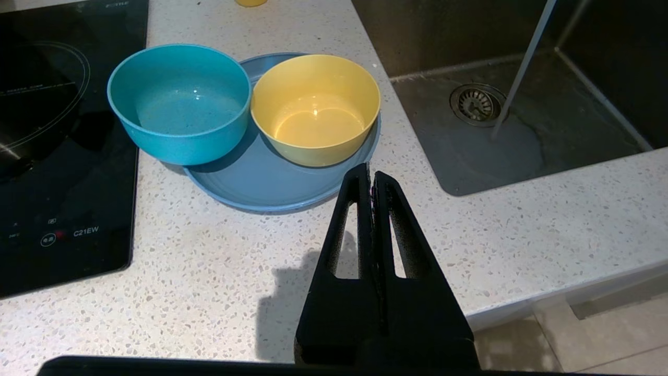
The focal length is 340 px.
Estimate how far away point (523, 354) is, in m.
0.95
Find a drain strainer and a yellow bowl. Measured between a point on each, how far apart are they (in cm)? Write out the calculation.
Drain strainer: pixel (476, 98), depth ~ 66.3 cm
Yellow bowl: pixel (316, 93), depth ~ 36.2 cm
Difference across the image ~ 30.6 cm
Depth difference = 66.3 - 36.2 = 30.1 cm
Total distance = sqrt(difference across the image**2 + depth difference**2) = sqrt(30.6**2 + 30.1**2) = 42.9 cm
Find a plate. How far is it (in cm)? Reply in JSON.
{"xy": [256, 181], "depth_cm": 32.1}
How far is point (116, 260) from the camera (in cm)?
28.3
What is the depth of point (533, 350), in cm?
95.3
